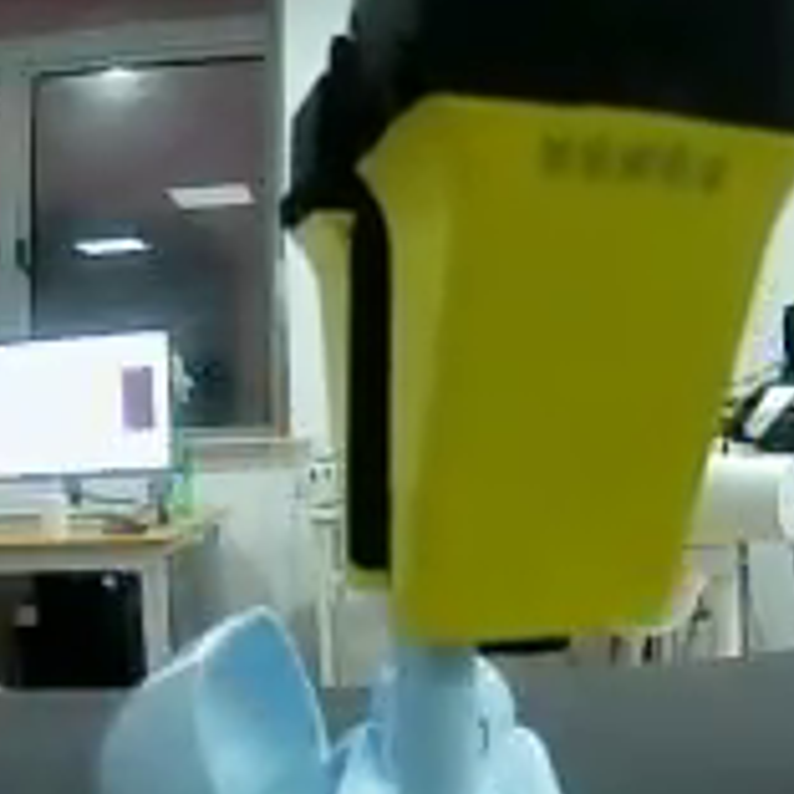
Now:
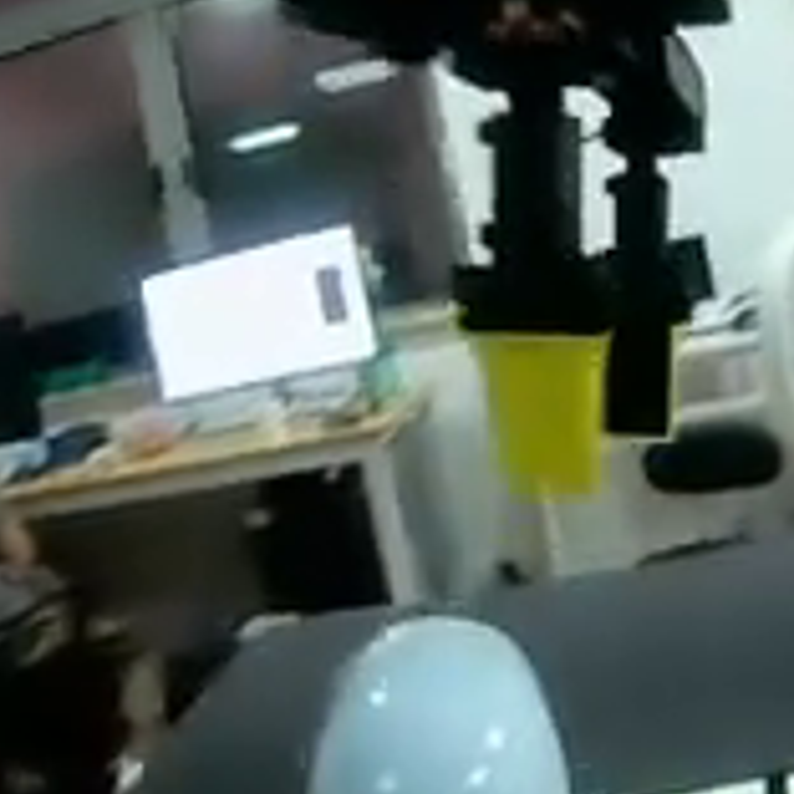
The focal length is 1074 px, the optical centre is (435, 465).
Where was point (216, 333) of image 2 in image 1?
[17, 419]
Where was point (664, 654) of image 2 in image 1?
hidden
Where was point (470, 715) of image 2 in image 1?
moved
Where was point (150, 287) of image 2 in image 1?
out of view
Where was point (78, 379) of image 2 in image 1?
out of view
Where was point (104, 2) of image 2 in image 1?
out of view
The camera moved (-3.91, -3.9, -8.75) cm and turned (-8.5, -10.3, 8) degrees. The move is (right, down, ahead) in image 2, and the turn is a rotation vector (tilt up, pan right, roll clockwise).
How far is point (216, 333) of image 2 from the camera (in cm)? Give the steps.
Match in image 1: (17, 419)
Lens distortion: too large to triangulate
Depth by eye ≈ 244.9 cm
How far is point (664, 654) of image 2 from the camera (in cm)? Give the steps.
Match in image 1: hidden, so can't triangulate
Depth by eye ≈ 58.6 cm
